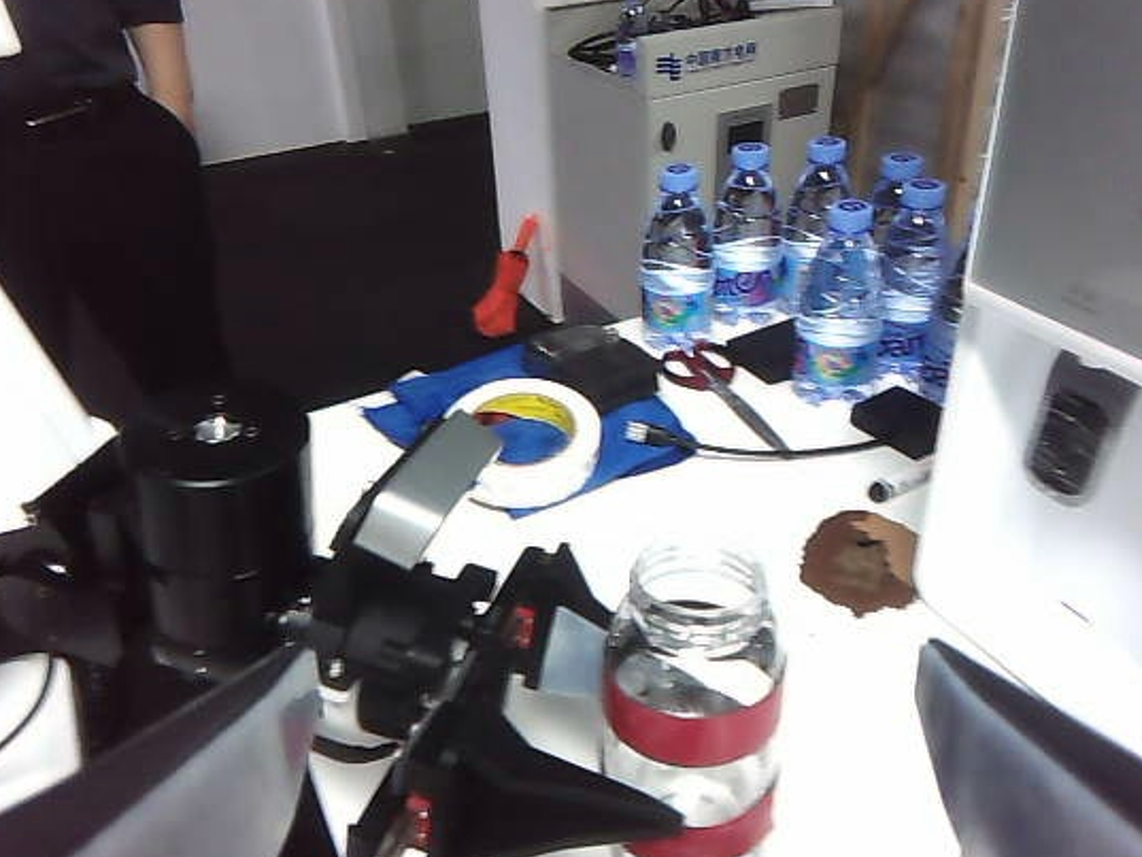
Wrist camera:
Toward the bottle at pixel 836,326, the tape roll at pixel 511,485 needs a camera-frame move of 25.6 centimeters right, 12.2 centimeters up and 10.0 centimeters forward.
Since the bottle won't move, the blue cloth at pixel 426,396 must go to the right in the image to meet it.
